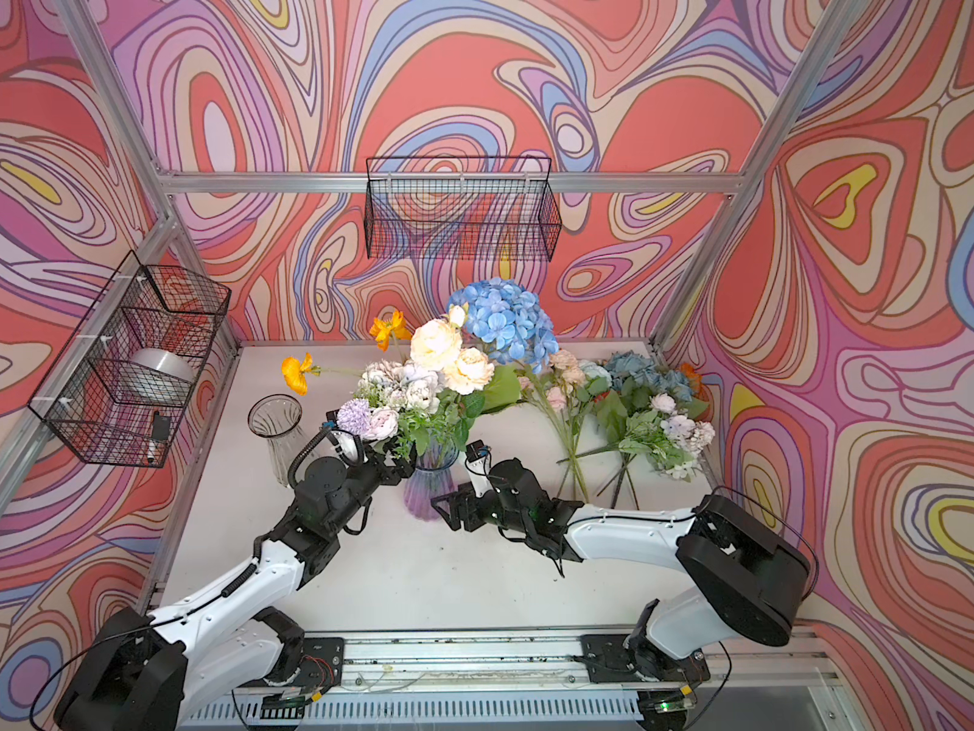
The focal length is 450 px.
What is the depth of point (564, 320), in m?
1.237
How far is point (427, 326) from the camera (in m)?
0.649
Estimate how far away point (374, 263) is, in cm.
110.5
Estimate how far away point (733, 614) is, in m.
0.464
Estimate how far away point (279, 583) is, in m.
0.552
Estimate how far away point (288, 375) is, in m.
0.748
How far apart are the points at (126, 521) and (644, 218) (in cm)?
125.3
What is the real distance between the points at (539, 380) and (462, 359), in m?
0.537
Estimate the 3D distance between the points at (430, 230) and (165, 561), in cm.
89.7
